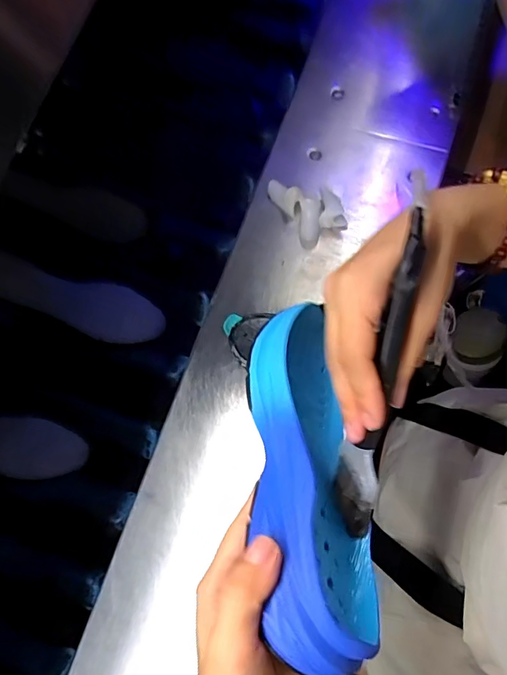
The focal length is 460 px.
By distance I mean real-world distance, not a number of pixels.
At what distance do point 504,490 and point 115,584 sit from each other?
1.419ft

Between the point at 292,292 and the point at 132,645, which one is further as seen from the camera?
the point at 292,292

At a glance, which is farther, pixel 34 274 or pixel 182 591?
pixel 34 274

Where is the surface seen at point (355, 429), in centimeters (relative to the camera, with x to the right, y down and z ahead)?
(5.7, 5.2, 24.2)

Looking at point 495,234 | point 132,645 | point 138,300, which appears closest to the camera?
point 495,234

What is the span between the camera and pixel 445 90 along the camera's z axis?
2.379 feet

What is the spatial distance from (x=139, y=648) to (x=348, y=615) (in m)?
0.36

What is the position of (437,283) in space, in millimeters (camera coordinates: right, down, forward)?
(100, -27, 242)

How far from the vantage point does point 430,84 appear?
0.73 m

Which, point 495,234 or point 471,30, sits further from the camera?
point 471,30

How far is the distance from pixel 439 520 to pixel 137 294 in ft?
1.60

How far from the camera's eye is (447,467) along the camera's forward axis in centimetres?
40.9

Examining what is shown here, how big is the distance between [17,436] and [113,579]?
0.711 ft

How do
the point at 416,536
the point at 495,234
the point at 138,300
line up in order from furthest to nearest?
the point at 138,300 > the point at 416,536 > the point at 495,234

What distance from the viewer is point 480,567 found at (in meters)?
0.26

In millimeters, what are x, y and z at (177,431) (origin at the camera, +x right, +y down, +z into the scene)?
(-86, 121, 570)

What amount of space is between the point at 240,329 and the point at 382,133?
14.17 inches

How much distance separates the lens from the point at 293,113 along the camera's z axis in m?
0.72

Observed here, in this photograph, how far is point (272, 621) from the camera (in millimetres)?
186

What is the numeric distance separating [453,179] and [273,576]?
805mm

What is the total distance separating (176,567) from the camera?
0.50 meters

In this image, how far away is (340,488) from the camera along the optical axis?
264mm

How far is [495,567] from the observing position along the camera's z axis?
0.24 meters
